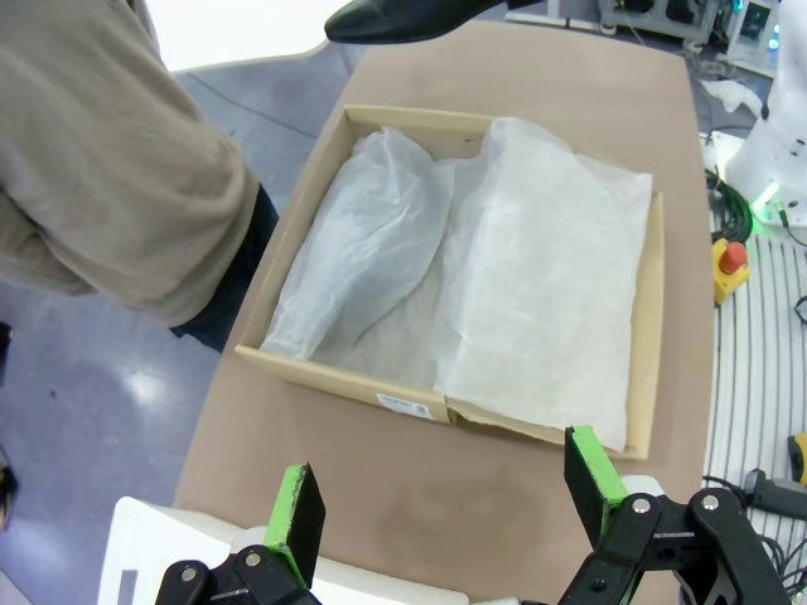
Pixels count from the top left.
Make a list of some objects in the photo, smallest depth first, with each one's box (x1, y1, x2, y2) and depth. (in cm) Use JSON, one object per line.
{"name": "white table", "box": [98, 497, 469, 605], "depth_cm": 37.0}
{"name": "white tissue paper", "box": [298, 118, 652, 450], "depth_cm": 42.3}
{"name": "translucent plastic bag", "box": [262, 129, 450, 358], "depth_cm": 47.3}
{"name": "cardboard box", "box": [236, 106, 665, 459], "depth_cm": 54.3}
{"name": "white table", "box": [145, 0, 348, 72], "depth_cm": 95.4}
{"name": "white tissue paper", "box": [700, 79, 763, 118], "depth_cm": 154.5}

